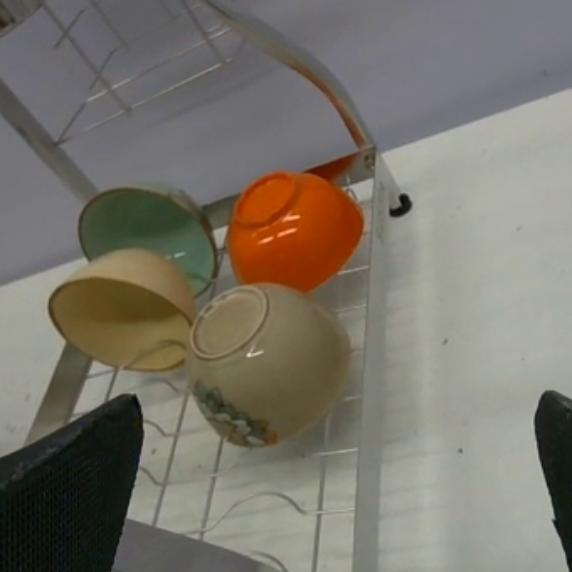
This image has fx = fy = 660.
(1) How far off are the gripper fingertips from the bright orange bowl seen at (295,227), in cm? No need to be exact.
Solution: ~35 cm
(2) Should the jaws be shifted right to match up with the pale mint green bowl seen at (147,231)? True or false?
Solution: false
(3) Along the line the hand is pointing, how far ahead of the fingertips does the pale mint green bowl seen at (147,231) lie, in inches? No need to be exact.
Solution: ~12 in
